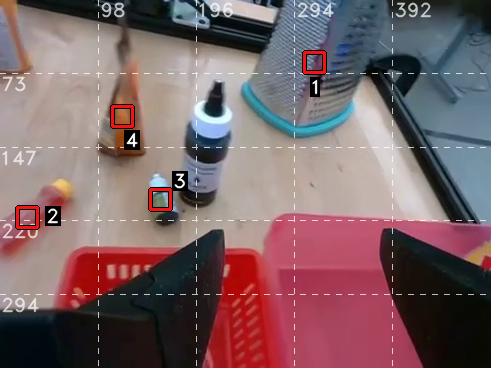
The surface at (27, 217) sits 22 centimetres from the gripper's fingertips.
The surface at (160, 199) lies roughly 19 centimetres from the fingertips.
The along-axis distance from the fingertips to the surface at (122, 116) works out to 17 centimetres.
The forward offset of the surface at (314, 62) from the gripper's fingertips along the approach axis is 28 centimetres.
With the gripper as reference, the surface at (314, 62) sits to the right.
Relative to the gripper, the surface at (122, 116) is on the left.
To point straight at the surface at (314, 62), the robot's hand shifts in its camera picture up.
